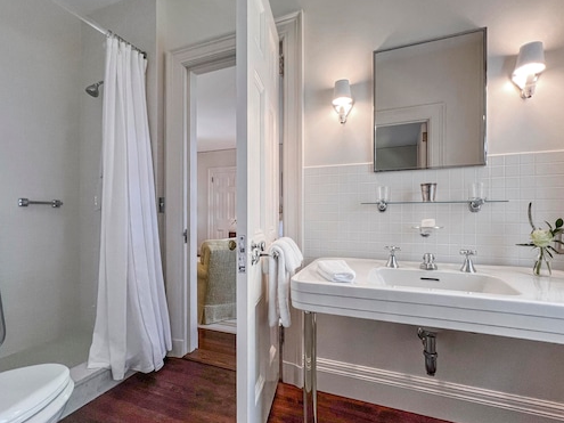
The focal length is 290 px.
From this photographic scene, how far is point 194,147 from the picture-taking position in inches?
83.5

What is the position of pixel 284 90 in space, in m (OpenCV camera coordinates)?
(0.00, -0.71, 1.74)

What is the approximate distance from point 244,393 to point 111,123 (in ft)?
5.55

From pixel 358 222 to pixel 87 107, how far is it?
91.3 inches

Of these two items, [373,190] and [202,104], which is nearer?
[373,190]

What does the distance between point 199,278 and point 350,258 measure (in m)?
1.61

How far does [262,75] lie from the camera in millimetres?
1292

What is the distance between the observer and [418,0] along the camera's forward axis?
155 centimetres

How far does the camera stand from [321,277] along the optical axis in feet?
3.72

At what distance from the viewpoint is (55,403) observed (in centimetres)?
86

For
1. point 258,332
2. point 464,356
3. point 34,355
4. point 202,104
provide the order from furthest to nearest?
point 202,104 → point 34,355 → point 464,356 → point 258,332

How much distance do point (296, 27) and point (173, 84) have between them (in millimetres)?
943

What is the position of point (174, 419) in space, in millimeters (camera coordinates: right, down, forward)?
(-535, 1029, 1334)

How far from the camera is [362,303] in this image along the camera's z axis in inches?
39.7

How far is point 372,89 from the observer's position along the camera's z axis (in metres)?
1.62

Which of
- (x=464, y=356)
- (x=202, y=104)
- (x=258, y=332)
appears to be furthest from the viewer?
(x=202, y=104)

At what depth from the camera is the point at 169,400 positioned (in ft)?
4.85

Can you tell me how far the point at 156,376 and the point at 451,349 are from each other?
168 centimetres

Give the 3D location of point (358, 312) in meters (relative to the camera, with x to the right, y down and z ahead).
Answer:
(0.27, 0.36, 1.02)

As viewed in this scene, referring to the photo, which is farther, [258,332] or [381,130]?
[381,130]

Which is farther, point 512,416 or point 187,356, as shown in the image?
point 187,356

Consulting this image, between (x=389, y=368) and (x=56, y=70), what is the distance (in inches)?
121

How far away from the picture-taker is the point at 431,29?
153cm
